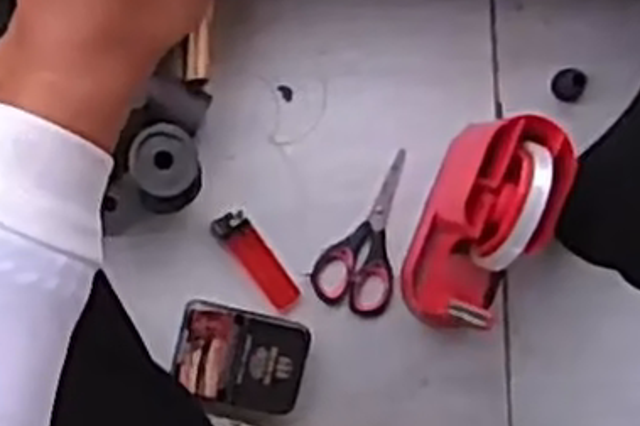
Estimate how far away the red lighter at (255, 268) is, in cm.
82.7
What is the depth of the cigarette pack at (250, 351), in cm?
82.3
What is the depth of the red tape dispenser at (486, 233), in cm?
79.8
